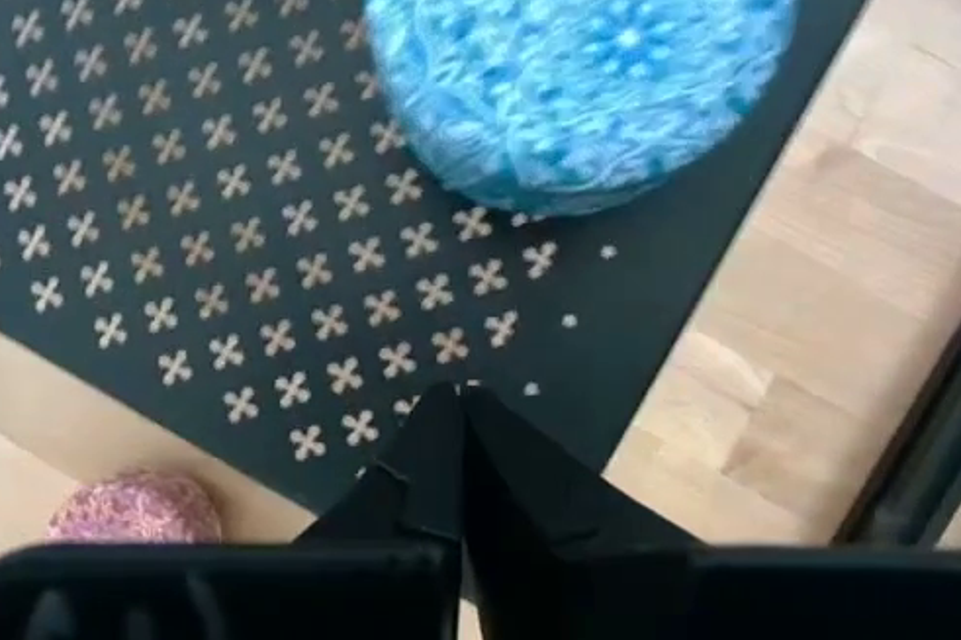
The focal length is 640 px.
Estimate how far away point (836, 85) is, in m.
0.26
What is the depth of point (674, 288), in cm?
12.8
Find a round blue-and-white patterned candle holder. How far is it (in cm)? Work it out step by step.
Location: (576, 67)
Edges: (384, 86), (764, 86)
Size in pixels = 764 - 384 = 380 px
Real size ≈ 5.5 cm
Depth = focal length * real size / size in pixels = 640 * 5.5 / 380 = 9.3 cm
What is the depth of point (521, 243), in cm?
13.0
